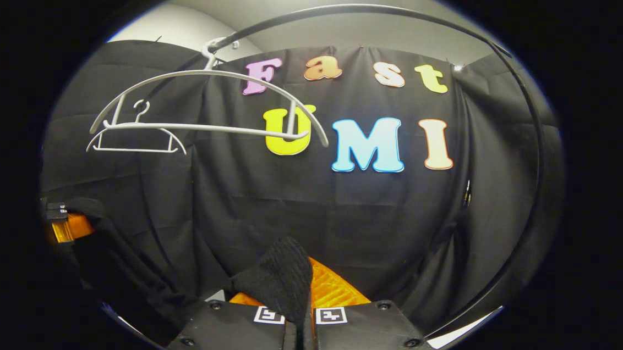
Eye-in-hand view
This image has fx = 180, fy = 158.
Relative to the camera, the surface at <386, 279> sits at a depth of 734 millimetres.
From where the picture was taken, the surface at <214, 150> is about 938 millimetres away.
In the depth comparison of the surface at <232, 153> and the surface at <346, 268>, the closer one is the surface at <346, 268>.
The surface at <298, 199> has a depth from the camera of 855 millimetres.
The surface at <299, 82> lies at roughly 921 millimetres from the camera.
